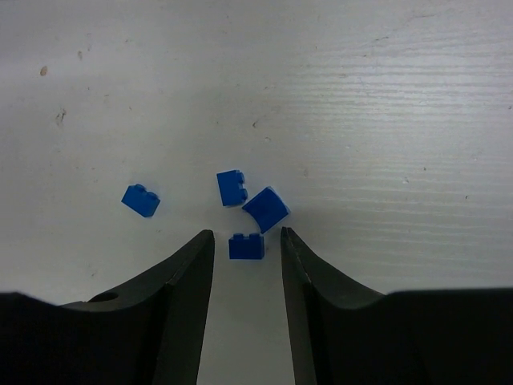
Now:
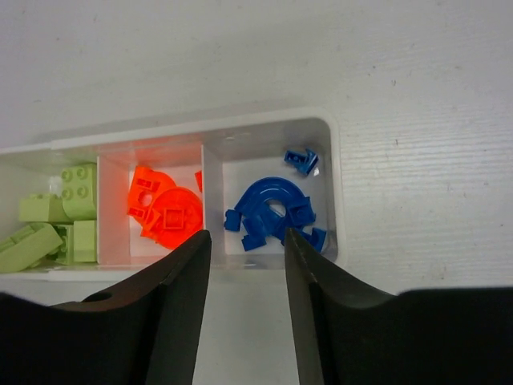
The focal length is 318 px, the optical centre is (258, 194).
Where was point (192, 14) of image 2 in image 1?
out of view
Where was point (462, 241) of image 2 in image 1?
out of view
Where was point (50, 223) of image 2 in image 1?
out of view
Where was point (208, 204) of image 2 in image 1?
out of view
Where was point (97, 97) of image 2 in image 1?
out of view
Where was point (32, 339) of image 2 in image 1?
on the gripper
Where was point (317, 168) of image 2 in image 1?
out of view
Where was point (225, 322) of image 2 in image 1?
[144, 42]
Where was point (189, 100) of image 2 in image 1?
out of view
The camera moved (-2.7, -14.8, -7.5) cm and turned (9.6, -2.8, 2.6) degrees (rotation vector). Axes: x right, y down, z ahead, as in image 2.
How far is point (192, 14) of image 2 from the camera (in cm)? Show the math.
Same point in image 1: out of view, so can't triangulate
Depth ≈ 27.8 cm
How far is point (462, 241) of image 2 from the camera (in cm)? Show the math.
Same point in image 1: out of view, so can't triangulate
Depth ≈ 21.3 cm
